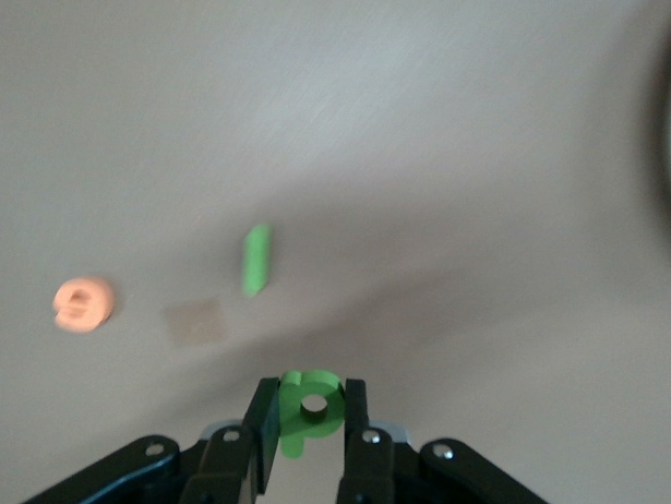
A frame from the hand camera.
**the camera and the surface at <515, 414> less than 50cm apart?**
yes

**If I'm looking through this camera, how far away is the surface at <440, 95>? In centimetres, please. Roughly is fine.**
19cm

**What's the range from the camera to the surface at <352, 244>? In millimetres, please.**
207mm

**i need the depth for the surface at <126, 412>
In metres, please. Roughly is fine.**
0.23m

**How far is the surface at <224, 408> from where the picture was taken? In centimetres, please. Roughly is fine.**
23cm

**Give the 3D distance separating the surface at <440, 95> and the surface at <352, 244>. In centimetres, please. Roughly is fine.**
8cm

